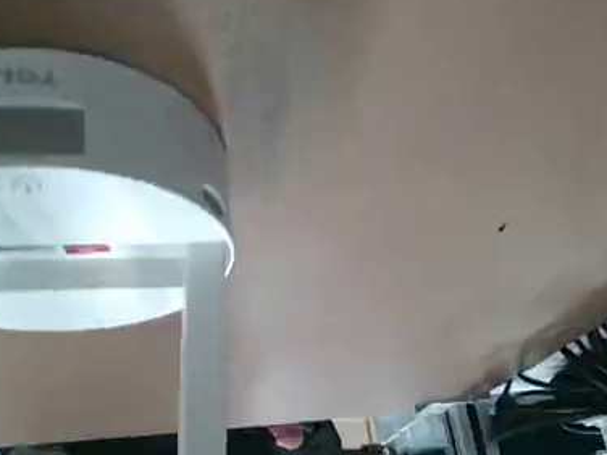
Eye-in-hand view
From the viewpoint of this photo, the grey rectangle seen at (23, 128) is 0.147 m away.
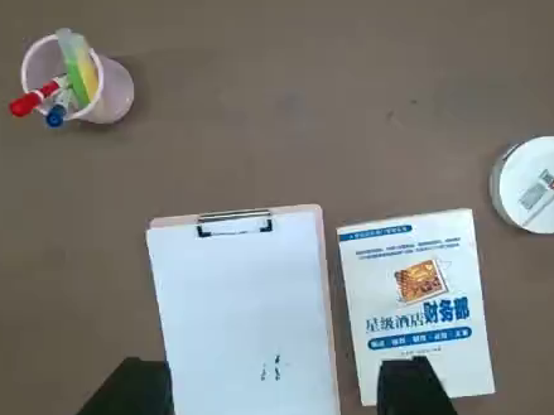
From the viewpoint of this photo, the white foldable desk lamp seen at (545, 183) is 0.558 m away.
